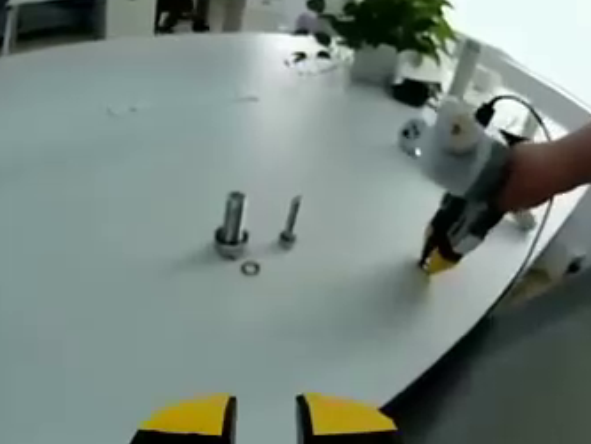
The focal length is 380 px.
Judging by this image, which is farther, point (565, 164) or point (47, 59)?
point (47, 59)

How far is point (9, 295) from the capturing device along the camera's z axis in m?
0.270

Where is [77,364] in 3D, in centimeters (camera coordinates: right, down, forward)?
(-17.1, 11.3, 24.6)

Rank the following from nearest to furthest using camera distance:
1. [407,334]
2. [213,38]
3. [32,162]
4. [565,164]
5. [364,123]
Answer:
1. [565,164]
2. [407,334]
3. [32,162]
4. [364,123]
5. [213,38]

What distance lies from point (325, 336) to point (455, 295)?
17.9 cm

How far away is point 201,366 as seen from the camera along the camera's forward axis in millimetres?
278

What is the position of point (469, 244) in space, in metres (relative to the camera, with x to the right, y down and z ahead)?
(0.177, 0.021, 0.353)

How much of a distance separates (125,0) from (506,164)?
117.68 inches

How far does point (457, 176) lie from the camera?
1.009ft

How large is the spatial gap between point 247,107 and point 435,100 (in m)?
0.652

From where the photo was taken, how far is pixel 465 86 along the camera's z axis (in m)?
1.126

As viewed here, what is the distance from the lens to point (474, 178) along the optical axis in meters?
0.303

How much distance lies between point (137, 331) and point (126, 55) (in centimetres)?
82.1

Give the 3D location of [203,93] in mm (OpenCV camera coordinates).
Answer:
(-181, -259, 707)

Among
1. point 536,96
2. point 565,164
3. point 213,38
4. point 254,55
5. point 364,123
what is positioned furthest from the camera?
point 536,96

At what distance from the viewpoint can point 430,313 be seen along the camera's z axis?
0.378 metres

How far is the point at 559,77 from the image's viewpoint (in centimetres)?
197.4

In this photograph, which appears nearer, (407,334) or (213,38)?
(407,334)

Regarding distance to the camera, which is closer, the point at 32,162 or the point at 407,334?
the point at 407,334

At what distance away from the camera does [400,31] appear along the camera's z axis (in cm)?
87.2

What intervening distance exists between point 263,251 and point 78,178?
25.8cm

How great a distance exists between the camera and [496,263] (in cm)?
47.5

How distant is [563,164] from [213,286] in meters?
0.345
